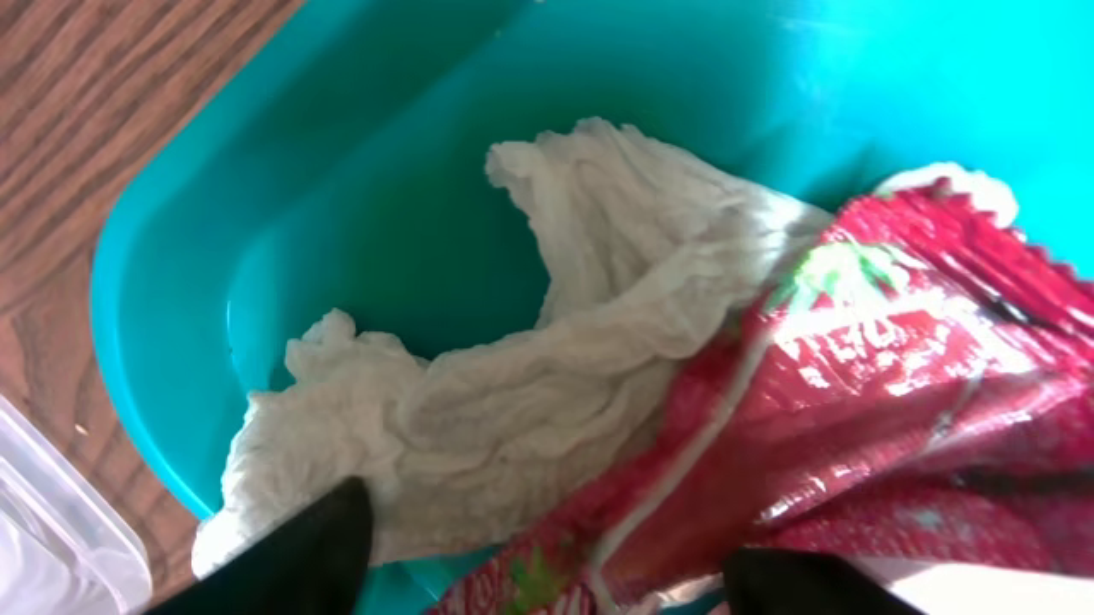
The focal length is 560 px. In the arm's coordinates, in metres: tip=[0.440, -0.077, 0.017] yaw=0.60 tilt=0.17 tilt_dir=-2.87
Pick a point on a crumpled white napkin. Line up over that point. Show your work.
Crumpled white napkin: at (515, 376)
Going straight down, the gripper lands at: (543, 506)
Offset right in the image ≈ -0.005 m
Offset up in the image ≈ 0.025 m
Image right, in the arm's axes = (cos(yaw), sin(yaw)) = (cos(0.60), sin(0.60)) = (0.825, 0.565)
Image up, in the arm's axes = (-sin(yaw), cos(yaw)) = (-0.565, 0.825)
Move = offset right * image right + offset up * image up = -0.005 * (0.825, 0.565) + 0.025 * (-0.565, 0.825) = (-0.018, 0.018) m
Goal = tip + move = (0.440, -0.077) + (-0.018, 0.018) = (0.422, -0.059) m
Length of the move = sqrt((-0.018)^2 + 0.018^2) = 0.025 m
Already lined up (within 0.02 m)? 0.025 >= 0.02, so no
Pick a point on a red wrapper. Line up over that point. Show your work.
Red wrapper: at (889, 376)
Going straight down, the gripper lands at: (543, 506)
Offset right in the image ≈ 0.043 m
Offset up in the image ≈ 0.035 m
Image right, in the arm's axes = (cos(yaw), sin(yaw)) = (cos(0.60), sin(0.60)) = (0.825, 0.565)
Image up, in the arm's axes = (-sin(yaw), cos(yaw)) = (-0.565, 0.825)
Move = offset right * image right + offset up * image up = 0.043 * (0.825, 0.565) + 0.035 * (-0.565, 0.825) = (0.016, 0.053) m
Goal = tip + move = (0.440, -0.077) + (0.016, 0.053) = (0.456, -0.024) m
Length of the move = sqrt(0.016^2 + 0.053^2) = 0.055 m
Already lined up (within 0.02 m)? 0.055 >= 0.02, so no
